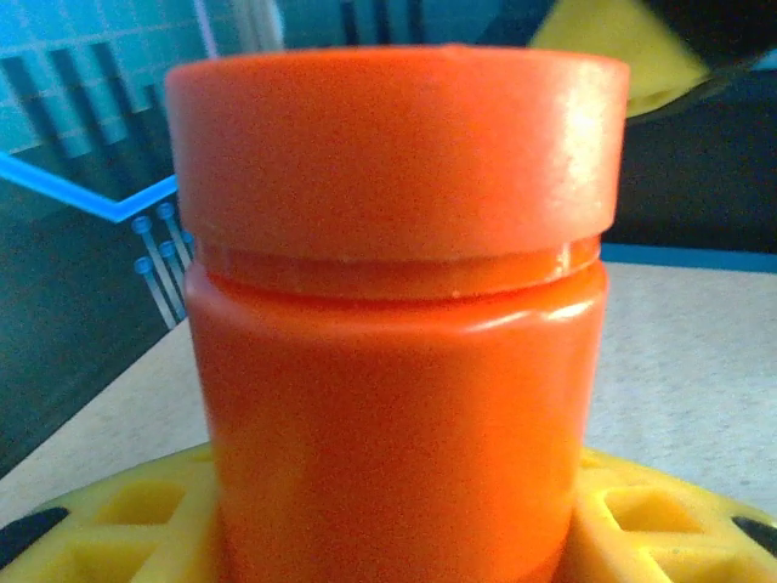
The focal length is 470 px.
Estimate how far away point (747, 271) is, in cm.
51.7
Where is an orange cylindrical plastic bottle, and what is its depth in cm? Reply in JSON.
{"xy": [397, 211], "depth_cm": 4.3}
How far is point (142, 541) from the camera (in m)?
0.06
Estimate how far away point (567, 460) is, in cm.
5.9
